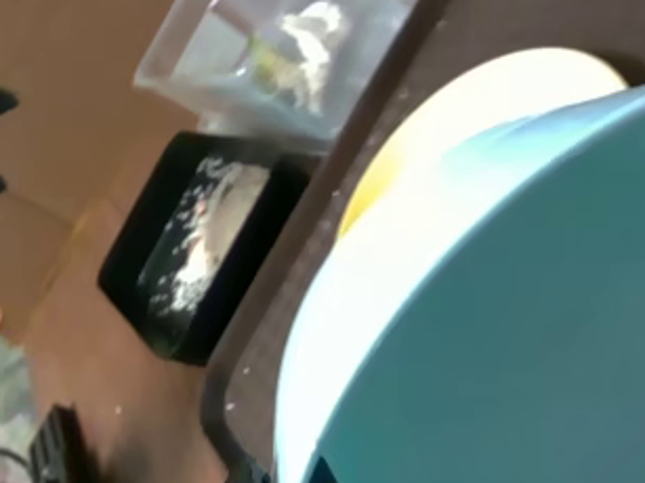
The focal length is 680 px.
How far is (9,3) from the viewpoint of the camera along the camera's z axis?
35.70 inches

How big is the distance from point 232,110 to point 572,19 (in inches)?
13.35

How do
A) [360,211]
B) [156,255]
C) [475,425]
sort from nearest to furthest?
[475,425] < [360,211] < [156,255]

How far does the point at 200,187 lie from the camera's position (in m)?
0.708

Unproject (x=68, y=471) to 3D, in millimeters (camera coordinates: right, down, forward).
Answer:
(-227, 205, 583)

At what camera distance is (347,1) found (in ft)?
1.775

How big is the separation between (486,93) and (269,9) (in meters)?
0.387

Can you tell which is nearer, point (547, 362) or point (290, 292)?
point (547, 362)

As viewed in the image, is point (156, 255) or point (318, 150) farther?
point (156, 255)

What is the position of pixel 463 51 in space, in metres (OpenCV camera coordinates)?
(0.091, -0.124, 0.458)

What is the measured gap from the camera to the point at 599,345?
0.422 ft

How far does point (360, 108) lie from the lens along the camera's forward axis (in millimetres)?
498

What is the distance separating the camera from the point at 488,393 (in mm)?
127

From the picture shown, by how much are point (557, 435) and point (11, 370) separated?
1061 millimetres

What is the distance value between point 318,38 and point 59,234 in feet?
2.038

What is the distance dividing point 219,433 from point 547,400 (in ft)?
1.171

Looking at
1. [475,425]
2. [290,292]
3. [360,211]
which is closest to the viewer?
[475,425]

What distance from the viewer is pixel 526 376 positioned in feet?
0.422

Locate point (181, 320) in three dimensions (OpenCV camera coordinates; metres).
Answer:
(-0.124, 0.070, 0.592)

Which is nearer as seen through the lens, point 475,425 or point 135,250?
point 475,425

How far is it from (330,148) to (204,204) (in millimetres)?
215

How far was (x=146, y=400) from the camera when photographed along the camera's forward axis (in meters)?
0.582

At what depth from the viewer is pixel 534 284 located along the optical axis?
0.122 m
